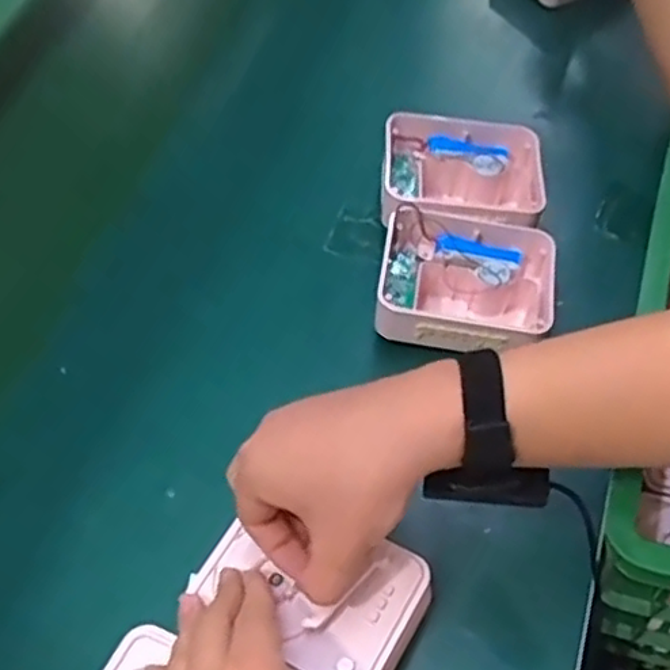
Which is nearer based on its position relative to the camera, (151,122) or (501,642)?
(501,642)

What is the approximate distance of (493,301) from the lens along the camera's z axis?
0.618 metres

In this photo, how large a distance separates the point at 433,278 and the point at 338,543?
0.258m

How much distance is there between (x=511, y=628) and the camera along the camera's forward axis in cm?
49.2

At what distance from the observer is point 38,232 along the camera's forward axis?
892mm

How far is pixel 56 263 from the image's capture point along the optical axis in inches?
35.48

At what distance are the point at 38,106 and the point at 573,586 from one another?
0.684 m

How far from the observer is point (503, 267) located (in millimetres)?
601

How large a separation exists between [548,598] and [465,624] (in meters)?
0.056

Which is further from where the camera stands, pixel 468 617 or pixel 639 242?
pixel 639 242

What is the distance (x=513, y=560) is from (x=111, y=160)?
1.929ft

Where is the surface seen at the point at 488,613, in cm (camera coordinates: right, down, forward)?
(10.0, 18.1, 50.0)

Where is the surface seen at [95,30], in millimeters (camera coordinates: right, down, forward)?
(-224, -287, 844)

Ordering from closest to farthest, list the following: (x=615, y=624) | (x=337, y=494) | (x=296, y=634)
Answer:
(x=337, y=494)
(x=296, y=634)
(x=615, y=624)

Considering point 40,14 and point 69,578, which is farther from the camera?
point 40,14

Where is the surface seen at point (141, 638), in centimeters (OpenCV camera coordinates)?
(-11.0, 17.5, 46.3)

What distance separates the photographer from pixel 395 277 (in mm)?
616

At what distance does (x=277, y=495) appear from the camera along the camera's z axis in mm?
426

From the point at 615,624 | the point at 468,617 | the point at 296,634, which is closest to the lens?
the point at 296,634

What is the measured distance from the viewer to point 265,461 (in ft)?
1.398

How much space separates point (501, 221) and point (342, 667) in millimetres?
353

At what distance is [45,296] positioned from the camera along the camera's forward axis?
90.5 centimetres

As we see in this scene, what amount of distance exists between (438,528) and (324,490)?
0.149m
